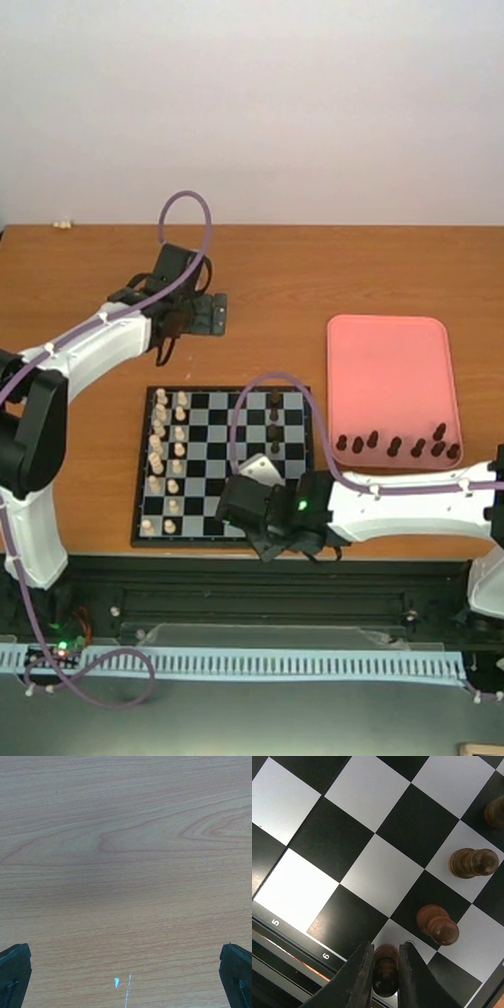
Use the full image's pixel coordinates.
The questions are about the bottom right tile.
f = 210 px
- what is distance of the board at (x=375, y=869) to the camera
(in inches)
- 4.2 in.
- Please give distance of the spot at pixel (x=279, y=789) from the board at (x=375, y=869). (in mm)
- Approximately 63 mm.
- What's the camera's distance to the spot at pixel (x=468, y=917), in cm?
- Estimated at 10.8 cm.
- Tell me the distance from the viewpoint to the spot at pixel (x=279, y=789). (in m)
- About 0.105 m from the camera.
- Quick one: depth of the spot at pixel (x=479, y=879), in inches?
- Close to 4.2 in.
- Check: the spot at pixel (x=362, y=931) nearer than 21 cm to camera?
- Yes
